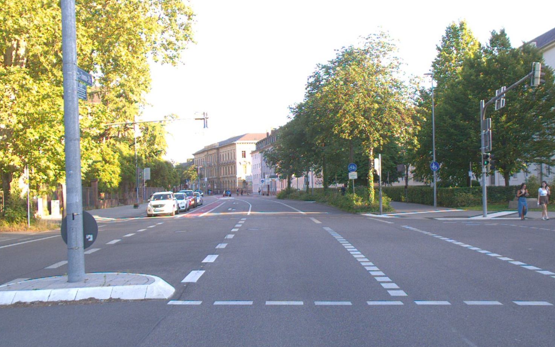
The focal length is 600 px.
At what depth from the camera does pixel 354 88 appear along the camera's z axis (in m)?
37.6

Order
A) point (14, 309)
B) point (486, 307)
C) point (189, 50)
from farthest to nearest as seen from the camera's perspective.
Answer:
point (189, 50), point (14, 309), point (486, 307)

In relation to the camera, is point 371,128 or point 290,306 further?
point 371,128

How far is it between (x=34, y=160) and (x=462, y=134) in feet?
85.7

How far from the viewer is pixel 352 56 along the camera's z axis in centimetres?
3659

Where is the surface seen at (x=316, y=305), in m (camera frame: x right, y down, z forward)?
(0.52, 1.67, 8.00)

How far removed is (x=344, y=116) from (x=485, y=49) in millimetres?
12225

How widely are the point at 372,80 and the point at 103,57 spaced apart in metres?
14.7

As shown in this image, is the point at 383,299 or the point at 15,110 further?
the point at 15,110

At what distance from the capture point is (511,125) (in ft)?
121

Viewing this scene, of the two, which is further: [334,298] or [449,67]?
[449,67]

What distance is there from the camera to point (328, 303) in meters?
8.12

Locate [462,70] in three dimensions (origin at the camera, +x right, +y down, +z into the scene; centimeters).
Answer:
(1289, -689, 4185)

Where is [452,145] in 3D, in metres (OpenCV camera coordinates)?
(12.04, -1.85, 41.19)

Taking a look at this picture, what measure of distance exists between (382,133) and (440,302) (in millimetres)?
31901

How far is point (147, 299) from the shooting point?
8613mm

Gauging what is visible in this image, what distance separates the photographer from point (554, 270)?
36.8 ft

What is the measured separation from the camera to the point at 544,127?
4109cm

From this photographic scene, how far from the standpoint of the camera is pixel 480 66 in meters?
40.5

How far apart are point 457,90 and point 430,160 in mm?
9505

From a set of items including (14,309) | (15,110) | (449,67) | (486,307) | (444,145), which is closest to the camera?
(486,307)

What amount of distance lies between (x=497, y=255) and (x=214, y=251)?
6.74m

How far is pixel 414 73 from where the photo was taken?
3490cm
